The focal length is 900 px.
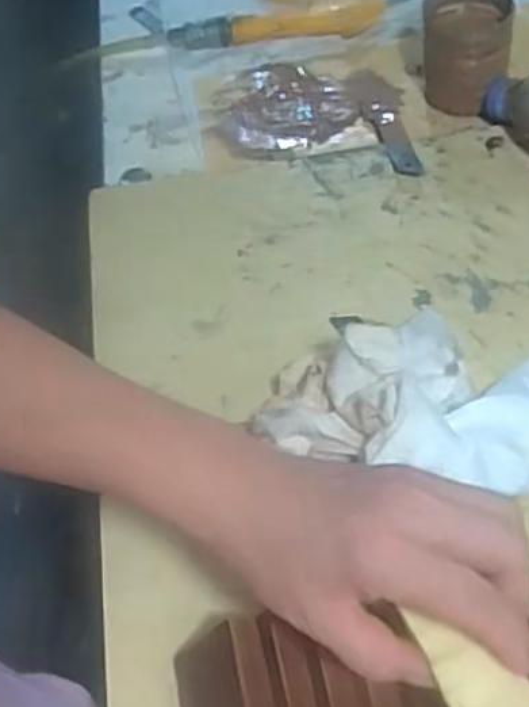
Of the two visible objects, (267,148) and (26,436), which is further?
(267,148)

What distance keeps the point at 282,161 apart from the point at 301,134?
40 millimetres

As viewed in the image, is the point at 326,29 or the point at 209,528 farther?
the point at 326,29

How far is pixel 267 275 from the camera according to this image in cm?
61.3

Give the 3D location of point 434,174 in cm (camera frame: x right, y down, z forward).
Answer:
(12.1, -12.7, 63.7)

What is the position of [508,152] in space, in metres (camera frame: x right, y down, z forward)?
(0.175, -0.144, 0.643)

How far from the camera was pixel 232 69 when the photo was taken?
2.438 ft

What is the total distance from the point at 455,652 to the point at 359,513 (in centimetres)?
7.4

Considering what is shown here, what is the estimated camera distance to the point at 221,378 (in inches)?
22.72

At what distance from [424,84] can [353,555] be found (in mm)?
481

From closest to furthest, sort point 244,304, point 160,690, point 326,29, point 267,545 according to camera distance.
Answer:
point 267,545 < point 160,690 < point 244,304 < point 326,29

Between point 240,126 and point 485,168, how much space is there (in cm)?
19.5

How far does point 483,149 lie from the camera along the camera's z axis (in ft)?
2.121

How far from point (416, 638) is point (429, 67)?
17.72 inches

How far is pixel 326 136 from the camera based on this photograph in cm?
69.2

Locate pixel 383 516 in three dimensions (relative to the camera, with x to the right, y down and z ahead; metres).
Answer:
(0.046, 0.064, 0.345)

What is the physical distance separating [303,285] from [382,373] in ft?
0.427

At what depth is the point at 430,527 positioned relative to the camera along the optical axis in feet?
1.136

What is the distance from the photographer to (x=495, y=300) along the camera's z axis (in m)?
0.580

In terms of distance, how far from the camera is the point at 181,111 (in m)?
0.729

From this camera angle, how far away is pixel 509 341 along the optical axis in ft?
1.843

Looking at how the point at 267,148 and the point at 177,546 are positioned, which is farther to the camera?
the point at 267,148

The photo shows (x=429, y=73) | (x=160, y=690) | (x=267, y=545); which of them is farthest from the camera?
(x=429, y=73)
